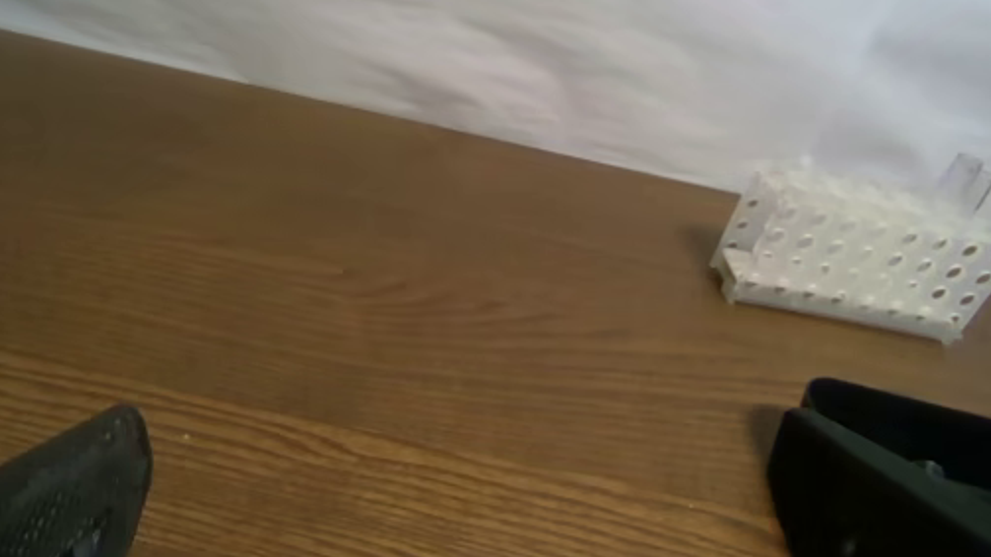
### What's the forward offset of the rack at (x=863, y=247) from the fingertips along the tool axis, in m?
0.330 m

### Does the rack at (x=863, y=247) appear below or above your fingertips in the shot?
above

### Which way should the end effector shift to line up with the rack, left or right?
right

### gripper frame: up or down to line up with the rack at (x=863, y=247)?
down

